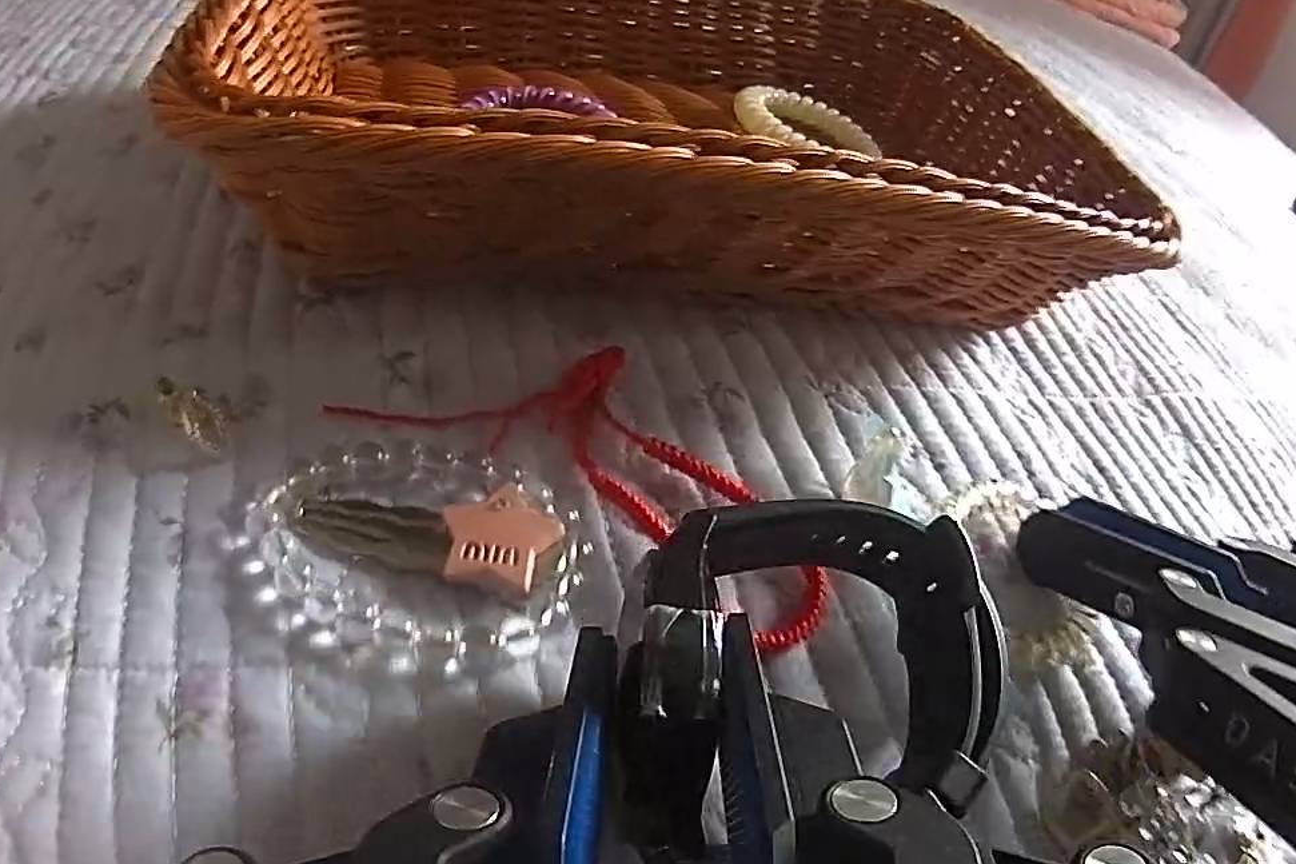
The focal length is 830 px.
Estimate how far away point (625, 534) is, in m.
0.17
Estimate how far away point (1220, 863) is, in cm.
14.1
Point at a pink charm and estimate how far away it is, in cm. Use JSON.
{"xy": [502, 541], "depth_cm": 15.0}
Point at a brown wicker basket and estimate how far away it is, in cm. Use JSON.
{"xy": [323, 71], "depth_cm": 23.8}
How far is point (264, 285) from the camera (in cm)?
18.9
